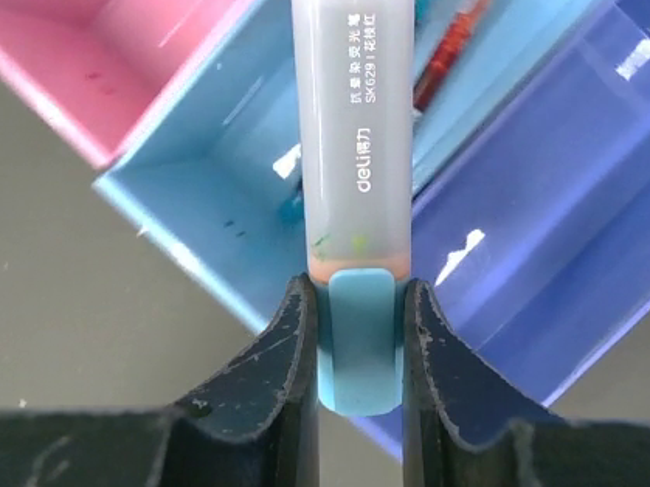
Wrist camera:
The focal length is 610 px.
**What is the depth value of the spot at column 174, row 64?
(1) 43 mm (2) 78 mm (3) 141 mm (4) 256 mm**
(4) 256 mm

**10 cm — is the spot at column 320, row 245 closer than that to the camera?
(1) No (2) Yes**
(1) No

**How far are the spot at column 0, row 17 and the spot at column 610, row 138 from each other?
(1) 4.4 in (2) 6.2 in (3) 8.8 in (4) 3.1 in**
(3) 8.8 in

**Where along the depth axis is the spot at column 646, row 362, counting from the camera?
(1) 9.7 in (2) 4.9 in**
(1) 9.7 in

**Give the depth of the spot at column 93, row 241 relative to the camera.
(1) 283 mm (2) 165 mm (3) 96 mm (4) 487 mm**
(1) 283 mm

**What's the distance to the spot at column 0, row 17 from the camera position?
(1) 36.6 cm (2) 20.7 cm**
(2) 20.7 cm

